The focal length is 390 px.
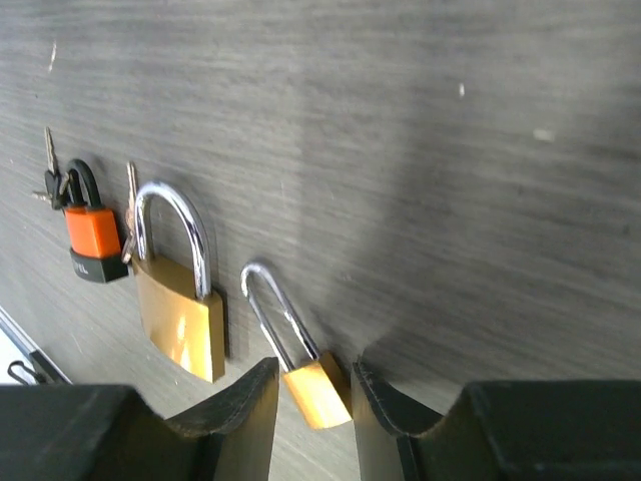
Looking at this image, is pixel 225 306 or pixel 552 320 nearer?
pixel 552 320

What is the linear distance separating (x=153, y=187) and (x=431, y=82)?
0.144 m

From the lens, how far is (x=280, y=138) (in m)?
0.137

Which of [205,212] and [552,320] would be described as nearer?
[552,320]

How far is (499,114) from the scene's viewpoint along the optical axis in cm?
8.8

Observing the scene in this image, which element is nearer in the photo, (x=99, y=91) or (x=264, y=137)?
(x=264, y=137)

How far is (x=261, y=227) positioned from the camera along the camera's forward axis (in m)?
0.172

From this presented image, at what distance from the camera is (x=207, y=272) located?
0.640 ft

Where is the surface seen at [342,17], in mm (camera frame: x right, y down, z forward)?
(5, -57, 100)

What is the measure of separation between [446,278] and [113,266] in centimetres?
20.9

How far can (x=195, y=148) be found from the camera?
0.174 metres

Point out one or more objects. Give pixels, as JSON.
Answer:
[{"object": "tiny brass padlock", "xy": [312, 393]}]

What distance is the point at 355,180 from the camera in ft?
0.411

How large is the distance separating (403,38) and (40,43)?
230 millimetres

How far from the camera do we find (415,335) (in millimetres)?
143

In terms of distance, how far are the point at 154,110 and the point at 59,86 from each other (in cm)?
10.4

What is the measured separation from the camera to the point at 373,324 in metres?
0.156

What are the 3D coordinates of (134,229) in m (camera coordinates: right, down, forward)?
(-0.107, -0.006, 0.222)
